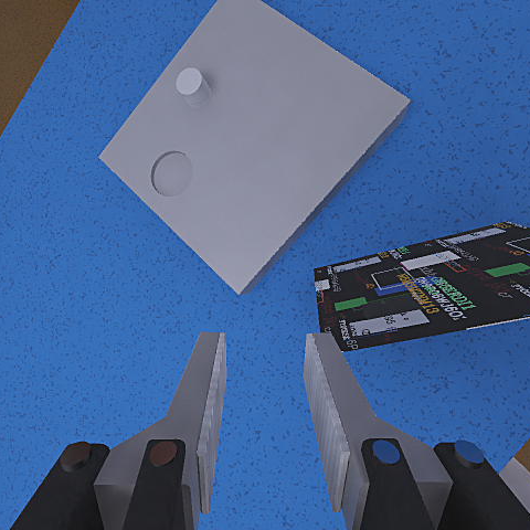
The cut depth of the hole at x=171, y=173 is 0.004 meters.
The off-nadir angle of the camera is 13 degrees.
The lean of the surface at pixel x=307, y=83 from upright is 90 degrees.
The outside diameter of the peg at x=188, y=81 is 0.021 meters.
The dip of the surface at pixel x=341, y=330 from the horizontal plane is 67 degrees.
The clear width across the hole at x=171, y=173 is 0.039 meters.
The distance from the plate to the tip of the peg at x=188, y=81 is 0.019 meters.
